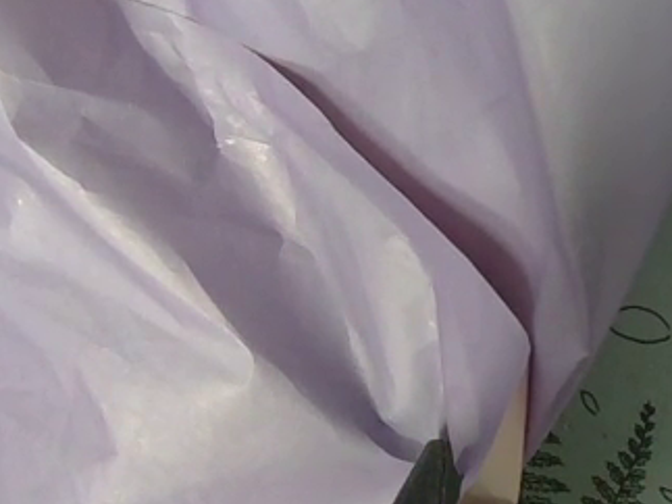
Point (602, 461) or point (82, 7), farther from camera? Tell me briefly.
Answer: Point (82, 7) is the more distant one.
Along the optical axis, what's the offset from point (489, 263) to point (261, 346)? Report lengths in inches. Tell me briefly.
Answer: It's 1.3 in deeper.
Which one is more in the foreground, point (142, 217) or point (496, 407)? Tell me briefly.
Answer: Point (496, 407) sits closer.
